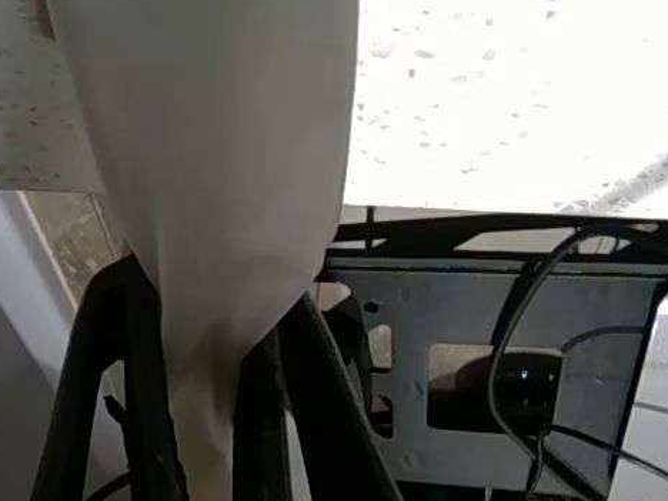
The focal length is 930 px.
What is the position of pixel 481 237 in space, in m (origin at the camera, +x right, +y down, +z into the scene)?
(0.056, -0.004, 0.395)

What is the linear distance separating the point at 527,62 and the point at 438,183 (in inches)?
1.82

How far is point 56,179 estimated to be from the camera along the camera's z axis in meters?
0.29

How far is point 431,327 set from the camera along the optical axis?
41.2 cm

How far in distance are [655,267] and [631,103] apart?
13.9cm

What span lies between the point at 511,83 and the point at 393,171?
0.04 metres

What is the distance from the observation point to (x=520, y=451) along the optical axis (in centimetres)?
44.7

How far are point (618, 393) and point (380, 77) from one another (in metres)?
0.22

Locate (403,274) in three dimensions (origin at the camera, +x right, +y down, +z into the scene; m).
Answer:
(0.026, 0.010, 0.393)

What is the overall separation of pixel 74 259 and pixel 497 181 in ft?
1.75

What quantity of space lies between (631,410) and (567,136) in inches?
7.63

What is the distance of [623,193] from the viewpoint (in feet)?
0.90

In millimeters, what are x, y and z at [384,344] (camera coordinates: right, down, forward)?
(20, 42, 423)

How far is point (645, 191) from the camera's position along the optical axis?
274mm

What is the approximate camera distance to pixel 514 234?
390 mm

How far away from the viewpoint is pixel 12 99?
258 mm

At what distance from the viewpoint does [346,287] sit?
404mm

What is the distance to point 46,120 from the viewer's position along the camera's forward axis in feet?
0.88
